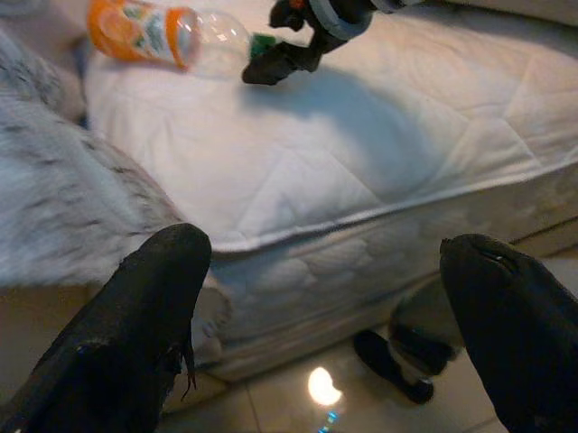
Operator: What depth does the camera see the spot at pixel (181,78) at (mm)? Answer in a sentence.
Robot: The camera is separated from the spot at pixel (181,78) by 372 mm.
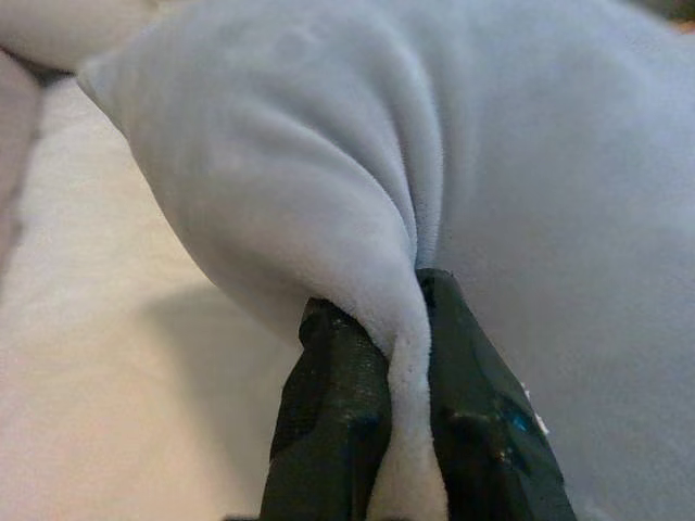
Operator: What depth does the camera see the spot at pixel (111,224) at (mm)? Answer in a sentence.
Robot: The camera is separated from the spot at pixel (111,224) by 455 mm.
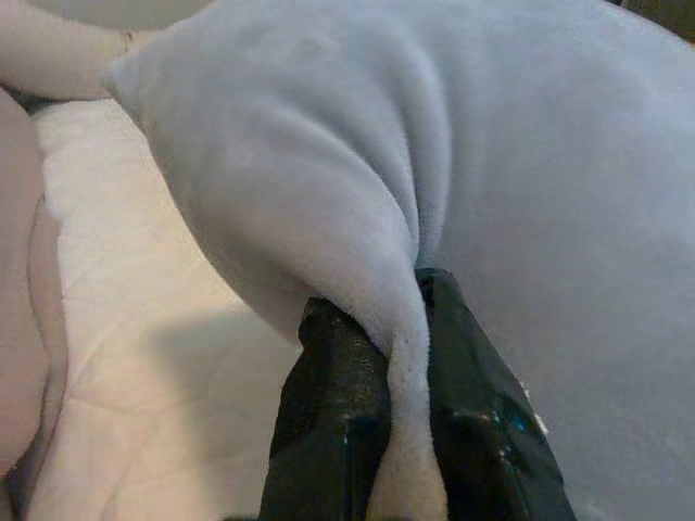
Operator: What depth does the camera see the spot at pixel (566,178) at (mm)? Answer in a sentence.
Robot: The camera is separated from the spot at pixel (566,178) by 105 mm.
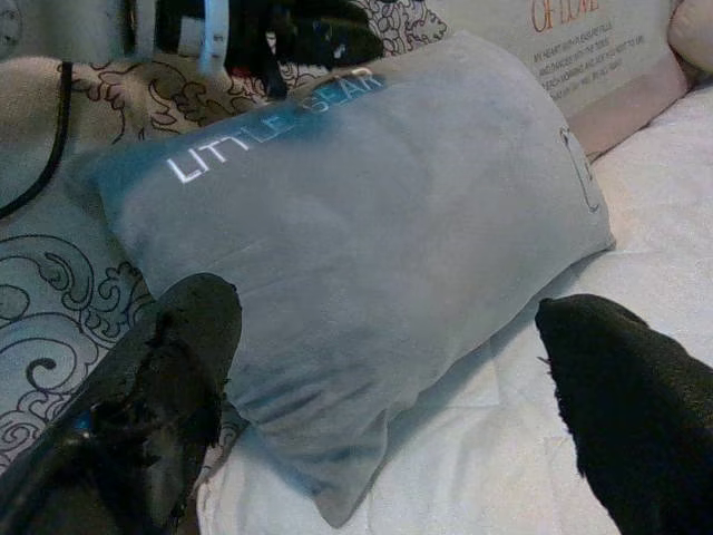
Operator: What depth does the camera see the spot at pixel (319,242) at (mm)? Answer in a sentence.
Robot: The camera is separated from the spot at pixel (319,242) by 256 mm.
